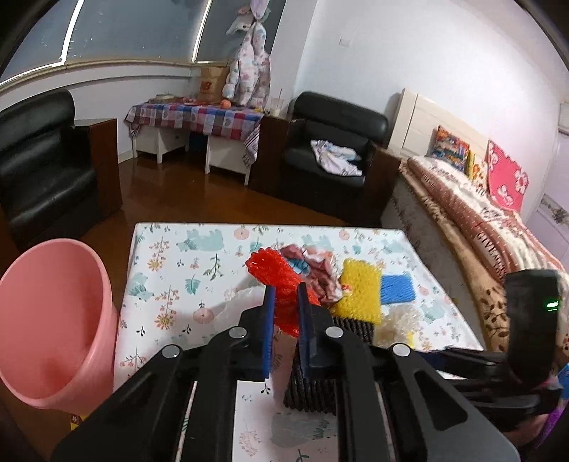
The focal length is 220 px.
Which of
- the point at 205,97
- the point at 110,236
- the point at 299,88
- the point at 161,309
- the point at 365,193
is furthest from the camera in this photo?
the point at 299,88

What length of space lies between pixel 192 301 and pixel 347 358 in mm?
211

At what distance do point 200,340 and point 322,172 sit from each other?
1230 millimetres

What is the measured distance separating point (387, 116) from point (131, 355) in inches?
84.55

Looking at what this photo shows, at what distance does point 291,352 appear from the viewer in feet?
0.686

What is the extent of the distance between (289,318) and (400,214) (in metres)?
1.147

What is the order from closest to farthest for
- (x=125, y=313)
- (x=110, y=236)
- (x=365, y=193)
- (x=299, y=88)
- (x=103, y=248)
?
(x=125, y=313)
(x=103, y=248)
(x=110, y=236)
(x=365, y=193)
(x=299, y=88)

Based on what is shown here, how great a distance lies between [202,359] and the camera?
0.202 feet

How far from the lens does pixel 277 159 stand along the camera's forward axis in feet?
4.444

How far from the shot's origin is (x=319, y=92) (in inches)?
64.85

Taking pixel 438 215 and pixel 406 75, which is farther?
pixel 406 75

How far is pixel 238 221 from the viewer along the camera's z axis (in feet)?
4.023

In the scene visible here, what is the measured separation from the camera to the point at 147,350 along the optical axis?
163 mm

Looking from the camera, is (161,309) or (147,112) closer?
(161,309)

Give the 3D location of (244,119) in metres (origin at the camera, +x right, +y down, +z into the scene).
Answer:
(-0.274, -0.763, 1.293)

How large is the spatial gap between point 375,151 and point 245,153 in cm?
84.1

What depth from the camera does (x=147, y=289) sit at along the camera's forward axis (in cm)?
21.6

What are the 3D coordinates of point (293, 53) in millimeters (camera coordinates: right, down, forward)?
(66, -1567, 1418)

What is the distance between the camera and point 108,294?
0.518ft

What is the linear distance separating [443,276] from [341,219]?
921 mm

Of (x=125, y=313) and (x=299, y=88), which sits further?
(x=299, y=88)

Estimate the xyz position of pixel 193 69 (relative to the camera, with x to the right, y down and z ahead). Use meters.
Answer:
(-1.029, -1.848, 1.761)

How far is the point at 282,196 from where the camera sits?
1.485 m
